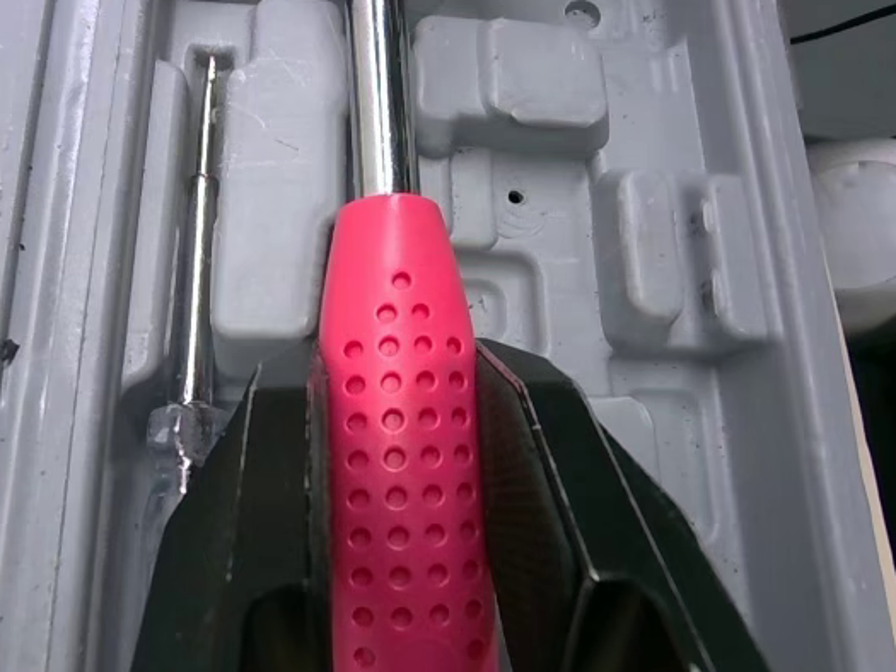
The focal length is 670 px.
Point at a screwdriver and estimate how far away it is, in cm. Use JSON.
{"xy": [413, 606], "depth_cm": 8.2}
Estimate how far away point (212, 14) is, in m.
0.110
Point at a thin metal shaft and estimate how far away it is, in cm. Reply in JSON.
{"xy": [384, 145], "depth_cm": 10.2}
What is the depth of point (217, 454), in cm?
7.2
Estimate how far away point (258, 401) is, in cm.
7.7
